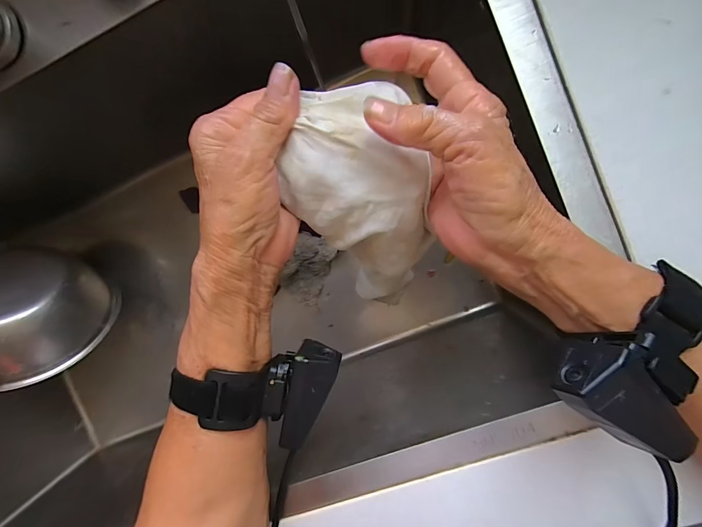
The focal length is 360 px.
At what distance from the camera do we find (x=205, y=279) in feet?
0.666

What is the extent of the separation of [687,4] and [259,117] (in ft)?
1.401

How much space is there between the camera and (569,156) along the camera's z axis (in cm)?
22.1

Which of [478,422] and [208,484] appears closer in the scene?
[208,484]

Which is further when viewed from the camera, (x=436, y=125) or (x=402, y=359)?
(x=402, y=359)

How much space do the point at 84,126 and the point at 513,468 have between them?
59.5 centimetres

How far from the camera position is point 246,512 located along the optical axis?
0.230 meters

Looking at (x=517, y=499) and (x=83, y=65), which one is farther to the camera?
(x=83, y=65)

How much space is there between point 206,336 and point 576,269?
20.8cm

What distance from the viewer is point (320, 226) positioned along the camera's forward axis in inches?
9.21

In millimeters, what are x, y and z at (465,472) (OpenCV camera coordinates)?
(79, 145, 248)

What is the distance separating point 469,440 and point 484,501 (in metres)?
0.042

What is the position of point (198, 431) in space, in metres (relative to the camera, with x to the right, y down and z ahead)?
(-0.091, 0.101, 0.214)

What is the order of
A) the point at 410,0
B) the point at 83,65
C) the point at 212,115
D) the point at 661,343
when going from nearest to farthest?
1. the point at 661,343
2. the point at 212,115
3. the point at 410,0
4. the point at 83,65

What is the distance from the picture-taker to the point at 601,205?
0.724 feet

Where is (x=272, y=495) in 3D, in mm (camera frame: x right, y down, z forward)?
(-59, 173, 267)

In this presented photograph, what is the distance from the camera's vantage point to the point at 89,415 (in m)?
0.534

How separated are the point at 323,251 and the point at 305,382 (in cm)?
22.0

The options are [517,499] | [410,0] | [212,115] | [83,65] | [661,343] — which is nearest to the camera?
[661,343]

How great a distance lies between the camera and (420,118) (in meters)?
0.180

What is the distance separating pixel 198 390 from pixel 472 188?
193mm

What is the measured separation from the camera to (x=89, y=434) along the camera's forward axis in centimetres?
52.7

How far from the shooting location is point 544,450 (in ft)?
0.796
